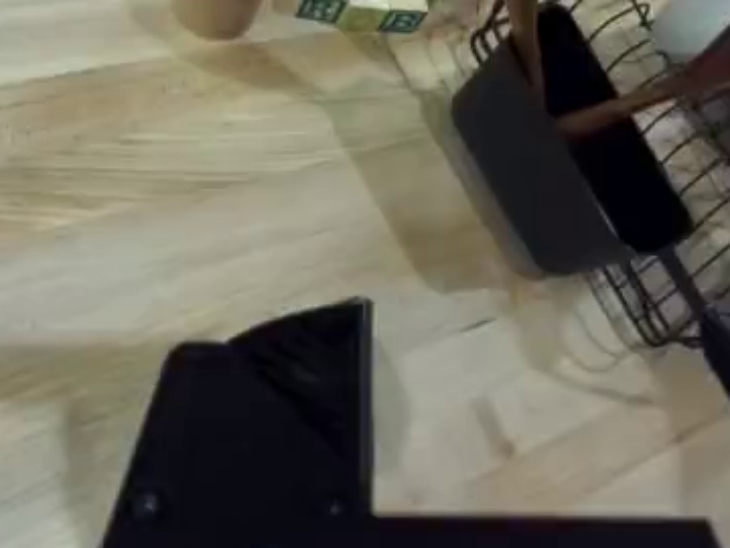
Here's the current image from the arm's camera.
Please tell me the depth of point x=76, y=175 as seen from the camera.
43.3 cm
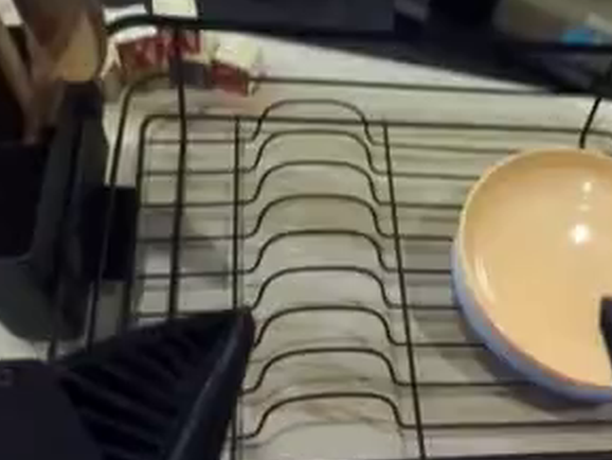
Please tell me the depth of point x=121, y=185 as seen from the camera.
55.7 cm
